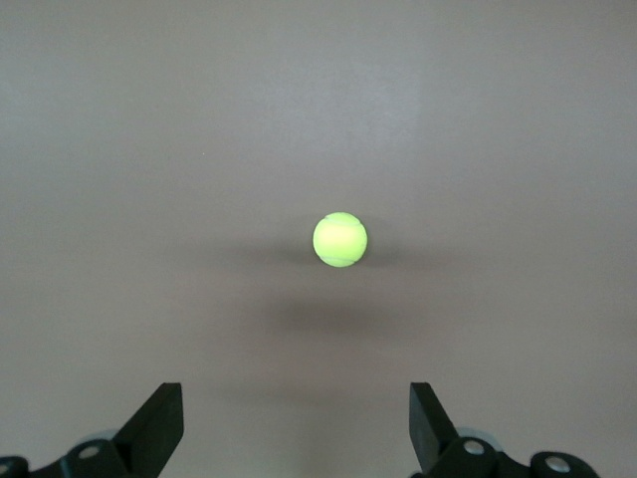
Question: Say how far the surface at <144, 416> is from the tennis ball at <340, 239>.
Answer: ~346mm.

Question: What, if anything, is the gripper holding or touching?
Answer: Nothing

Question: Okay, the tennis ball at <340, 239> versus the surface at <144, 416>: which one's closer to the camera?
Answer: The surface at <144, 416>.

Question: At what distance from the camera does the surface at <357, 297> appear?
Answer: ~518mm.

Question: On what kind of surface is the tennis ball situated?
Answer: The tennis ball is on a plain grey surface.

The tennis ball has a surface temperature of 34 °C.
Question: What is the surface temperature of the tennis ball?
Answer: The surface temperature of the tennis ball is 34 °C.

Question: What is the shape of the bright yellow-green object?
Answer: Round, like a sphere

